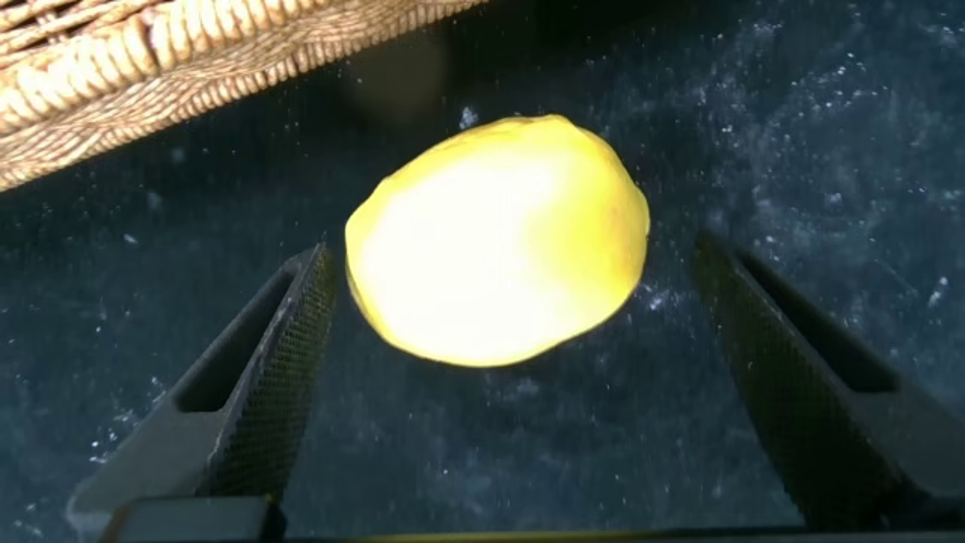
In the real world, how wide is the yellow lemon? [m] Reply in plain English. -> Just about 0.070m.
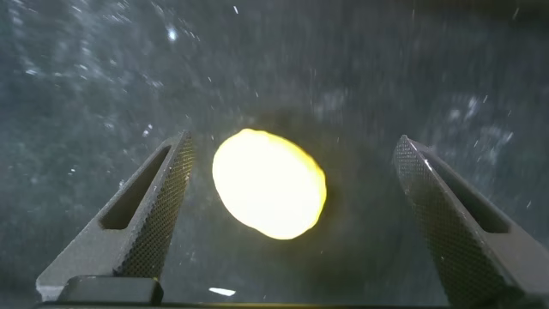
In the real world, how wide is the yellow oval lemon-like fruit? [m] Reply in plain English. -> Just about 0.076m.
